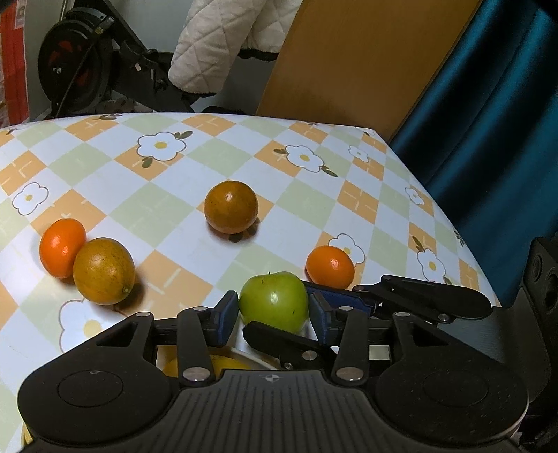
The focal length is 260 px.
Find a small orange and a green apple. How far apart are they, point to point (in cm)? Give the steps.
Small orange: at (330, 266), depth: about 20.1 cm
Green apple: at (272, 299), depth: about 14.5 cm
Offset in the image plane: about 4.7 cm
Depth offset = 20.1 - 14.5 = 5.6 cm
Distance = sqrt(offset in the image plane^2 + depth offset^2) = sqrt(4.7^2 + 5.6^2) = 7.3 cm
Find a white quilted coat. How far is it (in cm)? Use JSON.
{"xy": [219, 27], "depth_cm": 46.1}
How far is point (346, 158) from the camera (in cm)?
37.7
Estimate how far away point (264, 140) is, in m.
0.329
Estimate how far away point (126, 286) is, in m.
0.142
